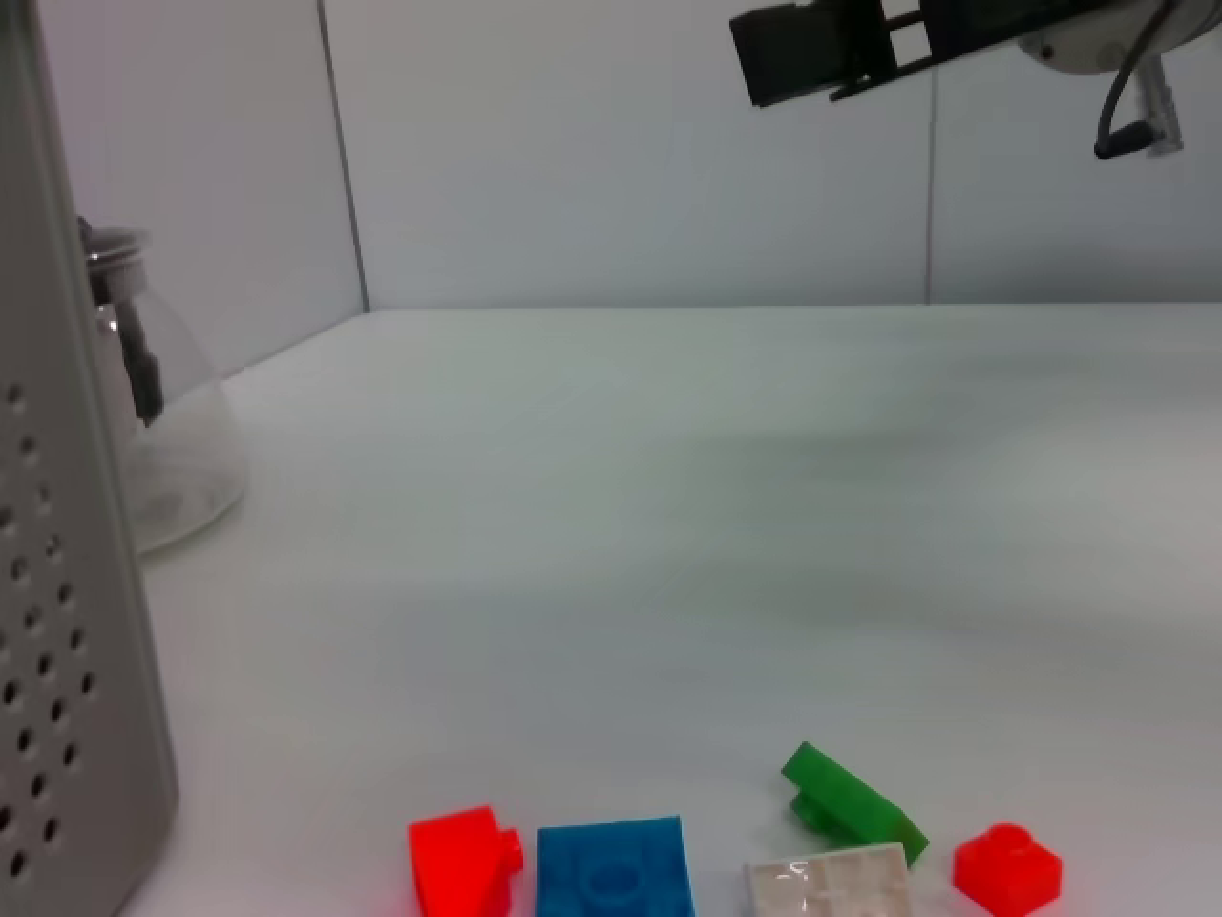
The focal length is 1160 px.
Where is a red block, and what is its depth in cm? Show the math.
Position in the image: (464, 860)
Edges: (415, 874), (523, 856)
Apparent size = √((523 - 415)² + (874 - 856)²) = 109 px
Real size ≈ 2.4 cm
Depth = focal length × real size / apparent size = 1160 × 2.4 / 109 = 25.5 cm
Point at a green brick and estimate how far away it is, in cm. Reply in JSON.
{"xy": [837, 807], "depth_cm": 25.8}
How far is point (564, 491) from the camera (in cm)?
48.0
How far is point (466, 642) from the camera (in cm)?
36.5
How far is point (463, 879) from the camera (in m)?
0.241
